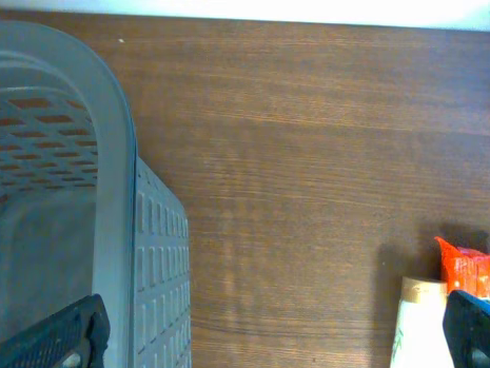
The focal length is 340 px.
How long is a straight line from the fingertips to the grey plastic basket seen at <64, 223>?
Options: 64.6 in | 8.7 in | 17.0 in | 33.1 in
17.0 in
How long is a straight line from the fingertips to the red-topped packet seen at <479, 273>?
Options: 27.3 in | 14.4 in
14.4 in
